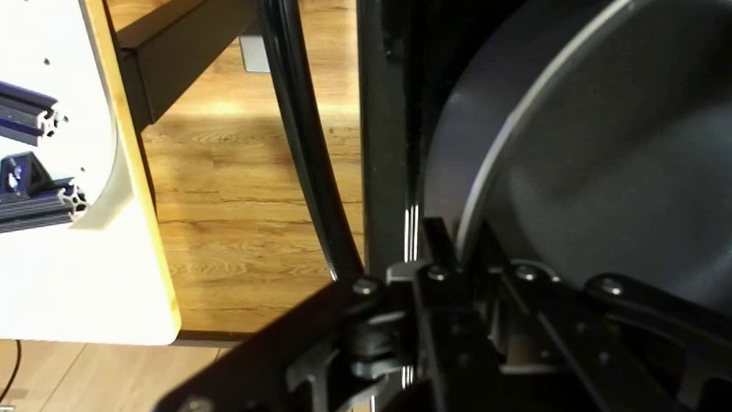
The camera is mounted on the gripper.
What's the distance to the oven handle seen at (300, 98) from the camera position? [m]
I'd estimate 0.32 m.

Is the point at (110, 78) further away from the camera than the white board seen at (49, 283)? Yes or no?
No

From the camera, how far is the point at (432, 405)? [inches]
Approximately 3 in.

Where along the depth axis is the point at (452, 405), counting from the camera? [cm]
Depth: 8 cm.

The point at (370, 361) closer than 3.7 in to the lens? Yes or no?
No

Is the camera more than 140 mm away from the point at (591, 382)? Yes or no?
No

